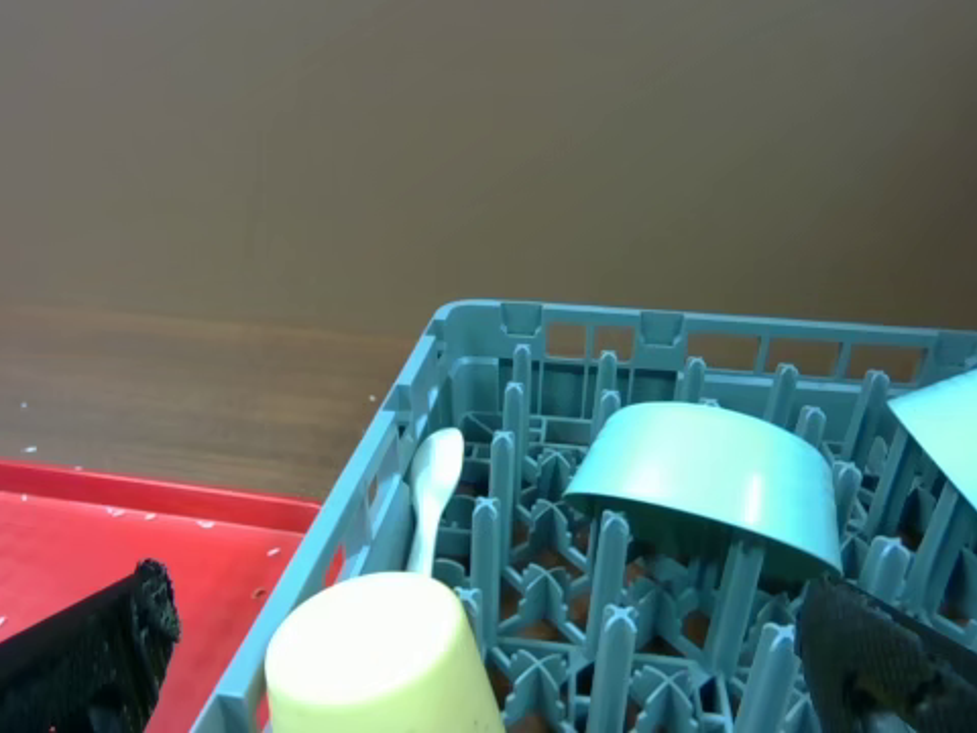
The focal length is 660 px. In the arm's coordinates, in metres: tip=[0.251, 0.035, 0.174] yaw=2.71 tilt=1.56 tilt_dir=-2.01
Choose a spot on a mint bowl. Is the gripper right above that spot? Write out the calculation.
Mint bowl: pixel (705, 479)
Going straight down, the gripper lands: below the picture
Gap right in the picture: about 0.083 m
Gap up in the picture: about 0.135 m
Picture right, in the arm's axes = (cos(yaw), sin(yaw)) = (cos(2.71), sin(2.71)) = (-0.908, 0.418)
Picture up, in the arm's axes = (-sin(yaw), cos(yaw)) = (-0.418, -0.908)
Move = gap right * picture right + gap up * picture up = 0.083 * (-0.908, 0.418) + 0.135 * (-0.418, -0.908) = (-0.132, -0.088) m
New position = tip + move = (0.251, 0.035) + (-0.132, -0.088) = (0.119, -0.053) m
Distance to move = sqrt((-0.132)^2 + (-0.088)^2) = 0.159 m
Lined up (within 0.02 m)? 0.159 >= 0.02, so no
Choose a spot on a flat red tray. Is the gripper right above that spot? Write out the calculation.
Flat red tray: pixel (25, 530)
Going straight down, the gripper lands: below the picture
Gap right in the picture: about -0.266 m
Gap up in the picture: about 0.232 m
Picture right, in the arm's axes = (cos(yaw), sin(yaw)) = (cos(2.71), sin(2.71)) = (-0.908, 0.418)
Picture up, in the arm's axes = (-sin(yaw), cos(yaw)) = (-0.418, -0.908)
Move = gap right * picture right + gap up * picture up = -0.266 * (-0.908, 0.418) + 0.232 * (-0.418, -0.908) = (0.145, -0.322) m
New position = tip + move = (0.251, 0.035) + (0.145, -0.322) = (0.396, -0.287) m
Distance to move = sqrt(0.145^2 + (-0.322)^2) = 0.353 m
Lined up (within 0.02 m)? 0.353 >= 0.02, so no
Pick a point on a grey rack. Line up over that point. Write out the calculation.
Grey rack: pixel (452, 336)
Going straight down, the gripper lands: below the picture
Gap right in the picture: about -0.022 m
Gap up in the picture: about 0.334 m
Picture right, in the arm's axes = (cos(yaw), sin(yaw)) = (cos(2.71), sin(2.71)) = (-0.908, 0.418)
Picture up, in the arm's axes = (-sin(yaw), cos(yaw)) = (-0.418, -0.908)
Move = gap right * picture right + gap up * picture up = -0.022 * (-0.908, 0.418) + 0.334 * (-0.418, -0.908) = (-0.120, -0.312) m
New position = tip + move = (0.251, 0.035) + (-0.120, -0.312) = (0.131, -0.277) m
Distance to move = sqrt((-0.120)^2 + (-0.312)^2) = 0.334 m
Lined up before the move (within 0.02 m)? 0.334 >= 0.02, so no
